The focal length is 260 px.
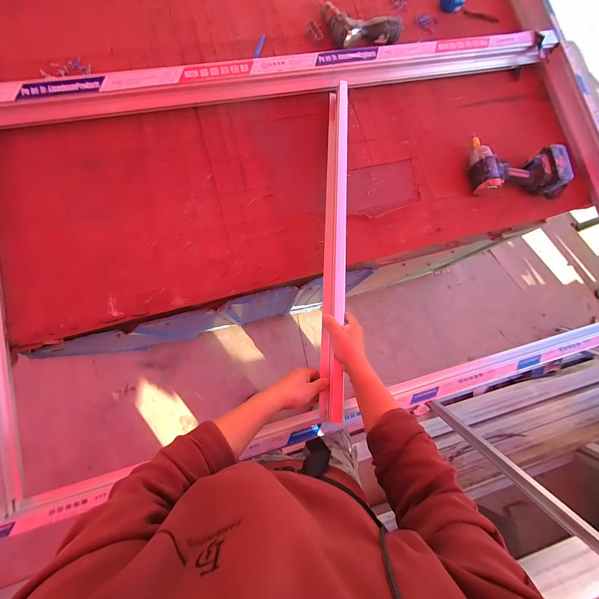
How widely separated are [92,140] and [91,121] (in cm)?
4.3

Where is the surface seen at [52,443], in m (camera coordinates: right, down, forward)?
(-1.060, 0.616, 1.124)

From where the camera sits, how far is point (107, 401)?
1267 mm

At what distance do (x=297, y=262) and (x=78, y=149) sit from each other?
594 millimetres

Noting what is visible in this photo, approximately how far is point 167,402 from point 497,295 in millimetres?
1899

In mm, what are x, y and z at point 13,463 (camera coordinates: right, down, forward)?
(-568, 324, 519)

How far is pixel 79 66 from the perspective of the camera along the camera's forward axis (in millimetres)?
663

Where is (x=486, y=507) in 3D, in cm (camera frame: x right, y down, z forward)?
(96.2, 107.1, 134.6)

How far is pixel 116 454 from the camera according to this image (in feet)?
4.123

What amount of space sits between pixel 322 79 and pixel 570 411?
1.897 metres

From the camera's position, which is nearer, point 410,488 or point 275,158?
point 410,488

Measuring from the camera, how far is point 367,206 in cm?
70.0

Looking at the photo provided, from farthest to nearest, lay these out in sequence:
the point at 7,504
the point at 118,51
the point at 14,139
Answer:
the point at 118,51
the point at 14,139
the point at 7,504

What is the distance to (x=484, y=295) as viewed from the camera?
155.4cm

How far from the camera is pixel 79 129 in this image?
2.068 ft

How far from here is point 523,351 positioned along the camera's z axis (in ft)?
2.202

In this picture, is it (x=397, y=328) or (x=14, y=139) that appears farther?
(x=397, y=328)

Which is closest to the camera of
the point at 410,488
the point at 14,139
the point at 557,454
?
the point at 410,488

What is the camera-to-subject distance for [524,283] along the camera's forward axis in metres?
1.590

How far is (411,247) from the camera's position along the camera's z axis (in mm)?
723

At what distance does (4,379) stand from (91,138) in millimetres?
574

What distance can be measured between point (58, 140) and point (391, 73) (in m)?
0.845

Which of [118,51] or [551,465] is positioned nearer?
[118,51]
